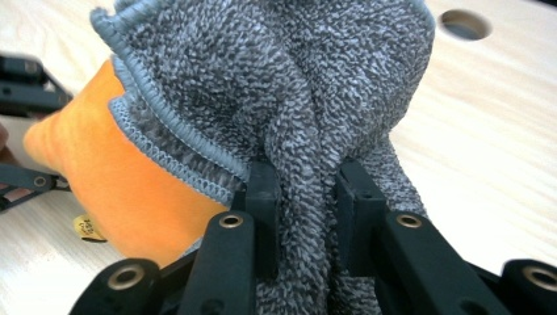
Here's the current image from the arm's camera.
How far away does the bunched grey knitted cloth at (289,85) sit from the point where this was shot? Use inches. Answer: ~3.4 inches.
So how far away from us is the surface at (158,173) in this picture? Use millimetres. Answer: ~97 millimetres.
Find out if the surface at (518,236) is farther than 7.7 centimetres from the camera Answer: Yep.
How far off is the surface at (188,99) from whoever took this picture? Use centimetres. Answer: ~8.7 centimetres.
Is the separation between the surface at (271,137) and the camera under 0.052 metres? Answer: Nope.
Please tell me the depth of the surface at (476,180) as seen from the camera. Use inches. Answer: ~8.2 inches.
